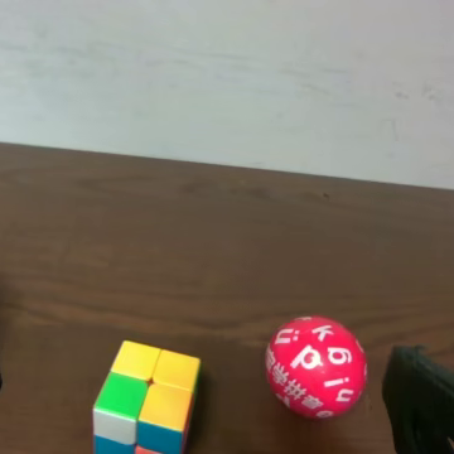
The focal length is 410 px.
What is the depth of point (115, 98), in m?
0.572
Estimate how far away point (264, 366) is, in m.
0.306
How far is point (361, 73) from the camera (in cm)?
54.0
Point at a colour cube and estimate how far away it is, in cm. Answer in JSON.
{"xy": [145, 401], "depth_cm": 21.6}
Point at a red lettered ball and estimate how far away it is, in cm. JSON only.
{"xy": [317, 367], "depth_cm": 24.1}
